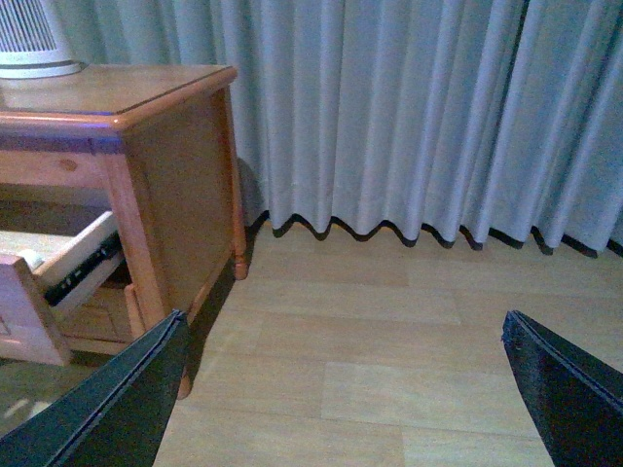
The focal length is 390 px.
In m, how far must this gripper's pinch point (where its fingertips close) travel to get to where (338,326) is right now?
0.76

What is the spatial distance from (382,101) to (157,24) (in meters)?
0.54

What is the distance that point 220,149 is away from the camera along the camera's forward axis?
29.79 inches

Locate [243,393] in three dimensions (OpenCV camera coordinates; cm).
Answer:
(-12.2, 27.9, 69.3)

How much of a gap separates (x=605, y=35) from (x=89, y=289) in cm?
108.9

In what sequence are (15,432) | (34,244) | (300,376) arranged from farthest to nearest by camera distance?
(300,376), (34,244), (15,432)

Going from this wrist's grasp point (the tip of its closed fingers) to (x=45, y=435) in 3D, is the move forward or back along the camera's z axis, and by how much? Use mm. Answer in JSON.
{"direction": "back", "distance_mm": 39}

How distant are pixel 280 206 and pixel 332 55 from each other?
0.42 metres

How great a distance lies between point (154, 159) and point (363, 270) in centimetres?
64.3

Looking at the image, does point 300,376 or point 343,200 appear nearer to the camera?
point 300,376

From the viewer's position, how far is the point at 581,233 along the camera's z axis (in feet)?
3.55

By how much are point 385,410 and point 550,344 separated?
652 mm

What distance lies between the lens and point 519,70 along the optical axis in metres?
0.83

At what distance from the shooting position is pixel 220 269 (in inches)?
30.06

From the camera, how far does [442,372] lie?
74.2 centimetres

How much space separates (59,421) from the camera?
0.06 metres

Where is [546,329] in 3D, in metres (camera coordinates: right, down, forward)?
(0.055, 0.021, 0.090)

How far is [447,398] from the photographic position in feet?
2.27

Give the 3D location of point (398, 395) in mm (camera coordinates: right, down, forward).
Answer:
(156, 284, 695)

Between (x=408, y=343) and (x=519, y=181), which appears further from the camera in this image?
(x=519, y=181)

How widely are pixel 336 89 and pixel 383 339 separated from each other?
57.3 cm

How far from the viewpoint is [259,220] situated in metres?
1.22

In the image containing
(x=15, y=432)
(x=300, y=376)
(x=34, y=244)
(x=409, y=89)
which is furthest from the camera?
(x=409, y=89)

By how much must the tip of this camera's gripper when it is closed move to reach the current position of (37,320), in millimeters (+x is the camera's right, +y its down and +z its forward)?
(-284, 61, 286)

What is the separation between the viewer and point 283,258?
106.3 centimetres

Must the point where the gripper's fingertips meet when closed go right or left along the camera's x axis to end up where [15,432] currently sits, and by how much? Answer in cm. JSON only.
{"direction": "left", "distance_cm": 5.6}

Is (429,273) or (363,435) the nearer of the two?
(363,435)
